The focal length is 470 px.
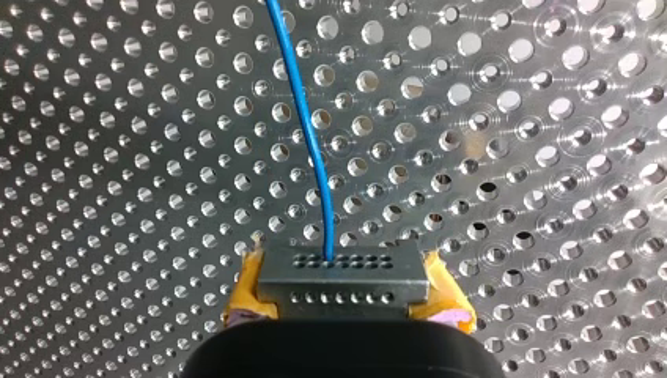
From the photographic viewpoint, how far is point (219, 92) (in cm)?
23.2

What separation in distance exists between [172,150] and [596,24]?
0.667ft

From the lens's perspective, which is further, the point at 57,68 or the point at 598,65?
the point at 57,68

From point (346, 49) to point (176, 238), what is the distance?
148 mm

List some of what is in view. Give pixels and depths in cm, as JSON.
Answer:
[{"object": "grey connector", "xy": [342, 273], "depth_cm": 11.5}]

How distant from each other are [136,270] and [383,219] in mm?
164

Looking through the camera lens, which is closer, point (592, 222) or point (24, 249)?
point (592, 222)

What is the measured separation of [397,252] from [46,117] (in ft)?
0.786

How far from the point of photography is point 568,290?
219 millimetres

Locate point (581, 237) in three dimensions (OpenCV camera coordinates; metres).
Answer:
(0.107, 0.015, 0.208)

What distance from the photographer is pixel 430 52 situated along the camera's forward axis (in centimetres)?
19.8

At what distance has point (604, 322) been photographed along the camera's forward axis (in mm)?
220

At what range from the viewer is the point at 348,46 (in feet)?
0.677

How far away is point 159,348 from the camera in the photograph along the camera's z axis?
1.034ft

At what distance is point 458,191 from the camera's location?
0.710ft

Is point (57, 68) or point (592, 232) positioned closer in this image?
point (592, 232)

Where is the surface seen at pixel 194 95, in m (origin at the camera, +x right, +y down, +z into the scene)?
(-0.071, -0.053, 0.237)

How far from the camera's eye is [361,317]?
116 millimetres
